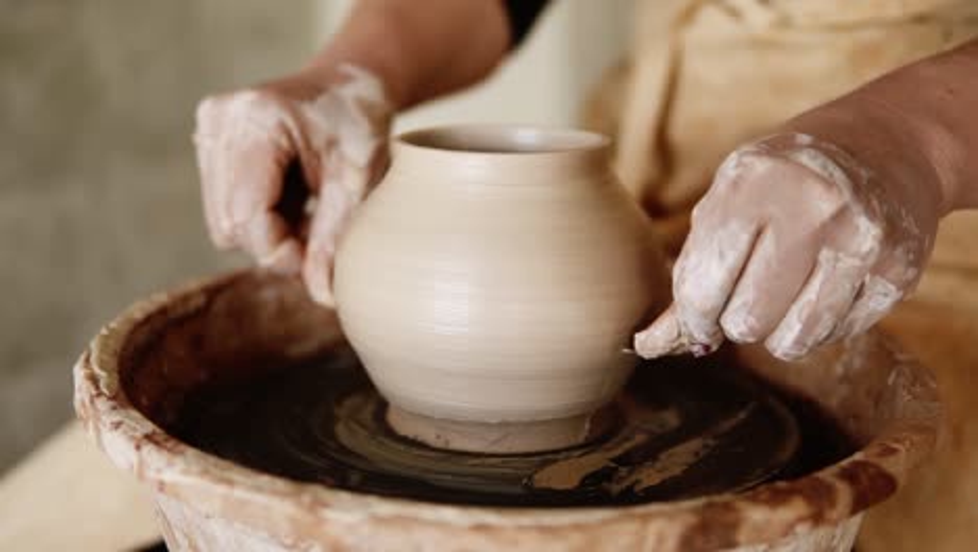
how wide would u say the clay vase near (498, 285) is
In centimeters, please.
around 14.0 centimeters
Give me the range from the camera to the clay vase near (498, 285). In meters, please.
around 0.736 meters
